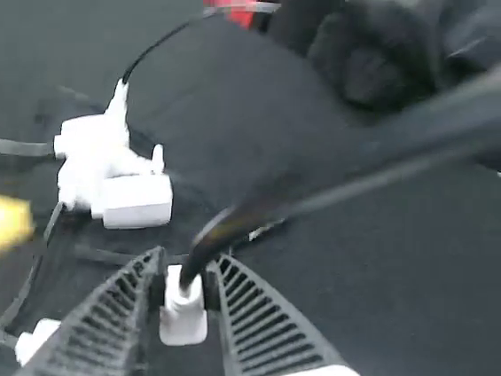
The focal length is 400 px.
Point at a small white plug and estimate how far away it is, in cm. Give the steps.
Position in the image: (183, 312)
Edges: (163, 305), (204, 305)
Size in pixels = 204 - 163 = 41 px
Physical size: about 1.2 cm
Depth = focal length * physical size / size in pixels = 400 * 1.2 / 41 = 11.7 cm
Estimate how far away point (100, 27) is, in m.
0.448
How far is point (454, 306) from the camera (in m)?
0.295
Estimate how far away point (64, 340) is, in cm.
8.9
